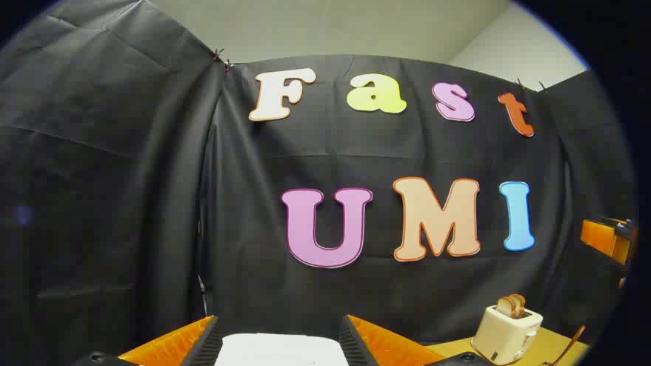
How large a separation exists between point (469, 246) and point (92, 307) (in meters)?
1.16

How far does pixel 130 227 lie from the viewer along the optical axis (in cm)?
44.2

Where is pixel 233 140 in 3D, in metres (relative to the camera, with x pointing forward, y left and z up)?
(0.887, 0.358, 0.204)

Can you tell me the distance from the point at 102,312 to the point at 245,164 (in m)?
0.74

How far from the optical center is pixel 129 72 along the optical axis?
43.2 centimetres

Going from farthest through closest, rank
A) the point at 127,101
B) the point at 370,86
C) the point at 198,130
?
1. the point at 370,86
2. the point at 198,130
3. the point at 127,101

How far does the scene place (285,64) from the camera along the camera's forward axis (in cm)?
106.1

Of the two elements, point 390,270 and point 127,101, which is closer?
point 127,101

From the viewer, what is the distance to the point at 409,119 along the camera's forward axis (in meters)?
0.89

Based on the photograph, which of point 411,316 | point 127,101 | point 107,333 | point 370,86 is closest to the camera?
point 107,333

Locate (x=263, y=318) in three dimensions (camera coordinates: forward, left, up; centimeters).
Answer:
(68.4, 20.3, -53.7)

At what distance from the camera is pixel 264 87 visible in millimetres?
1025

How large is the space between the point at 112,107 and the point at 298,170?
66.0cm

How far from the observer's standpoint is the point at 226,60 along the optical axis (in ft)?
3.66

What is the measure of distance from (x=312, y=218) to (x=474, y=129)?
828mm

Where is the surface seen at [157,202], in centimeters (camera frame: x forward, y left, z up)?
(57.1, 49.3, -5.1)

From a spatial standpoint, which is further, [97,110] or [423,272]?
[423,272]

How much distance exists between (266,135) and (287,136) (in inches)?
3.64

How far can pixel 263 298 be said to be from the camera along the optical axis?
2.303 ft

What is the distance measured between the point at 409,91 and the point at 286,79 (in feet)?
1.85

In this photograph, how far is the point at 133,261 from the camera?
0.43 meters

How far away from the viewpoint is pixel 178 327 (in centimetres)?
49.7

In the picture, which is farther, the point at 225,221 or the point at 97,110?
the point at 225,221
